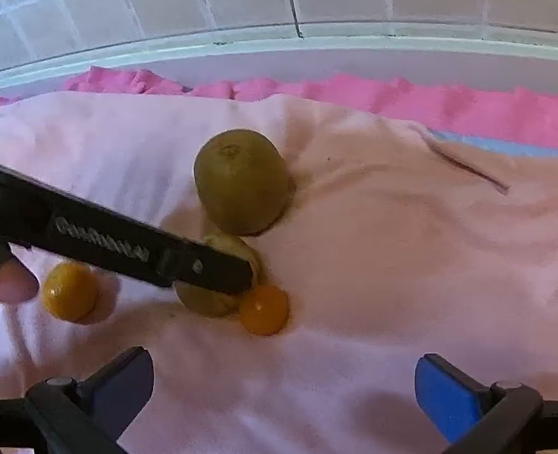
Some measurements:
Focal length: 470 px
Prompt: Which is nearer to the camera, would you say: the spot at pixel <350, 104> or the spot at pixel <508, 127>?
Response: The spot at pixel <508, 127>.

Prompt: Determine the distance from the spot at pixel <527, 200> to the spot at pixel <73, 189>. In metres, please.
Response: 0.310 m.

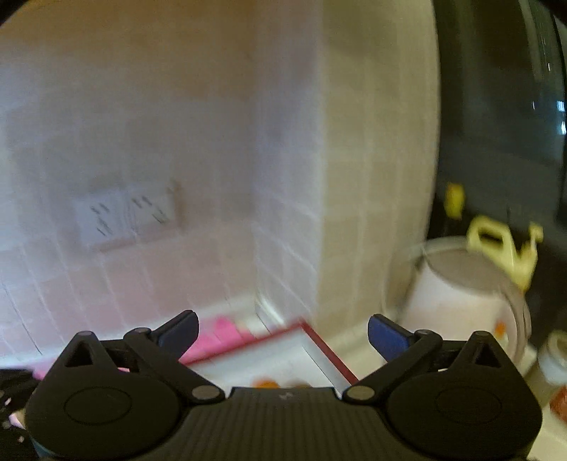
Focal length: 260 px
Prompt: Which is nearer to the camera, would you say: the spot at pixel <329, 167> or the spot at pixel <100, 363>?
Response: The spot at pixel <100, 363>.

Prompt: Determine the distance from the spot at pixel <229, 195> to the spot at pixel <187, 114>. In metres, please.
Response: 0.164 m.

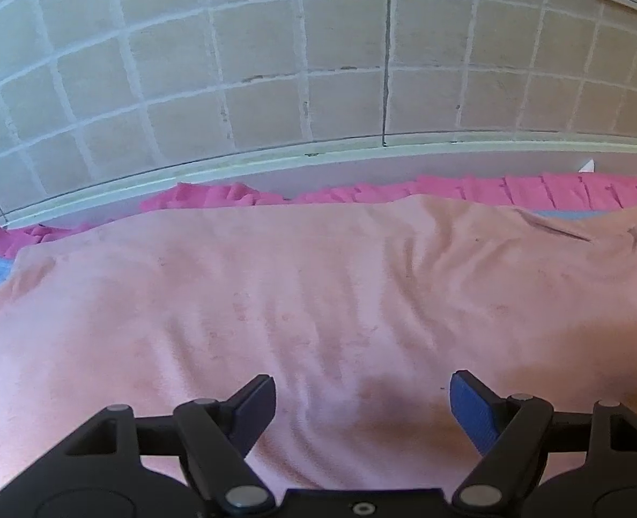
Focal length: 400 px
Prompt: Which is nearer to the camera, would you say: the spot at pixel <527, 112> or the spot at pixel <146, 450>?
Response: The spot at pixel <146, 450>.

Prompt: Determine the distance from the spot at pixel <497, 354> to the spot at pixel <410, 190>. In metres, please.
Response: 0.187 m.

